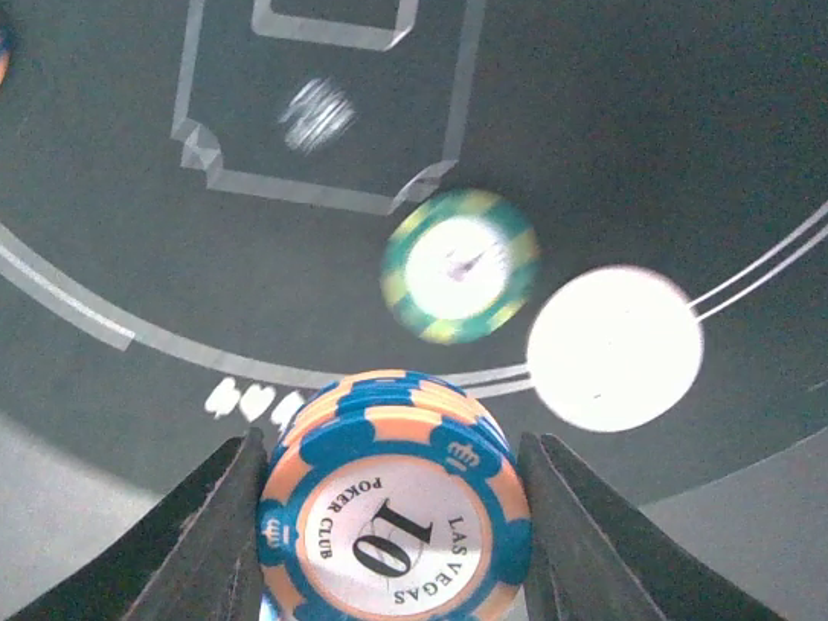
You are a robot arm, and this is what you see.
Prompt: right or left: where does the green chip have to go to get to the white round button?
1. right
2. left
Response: 1. right

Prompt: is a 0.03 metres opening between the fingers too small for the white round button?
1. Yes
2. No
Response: 1. Yes

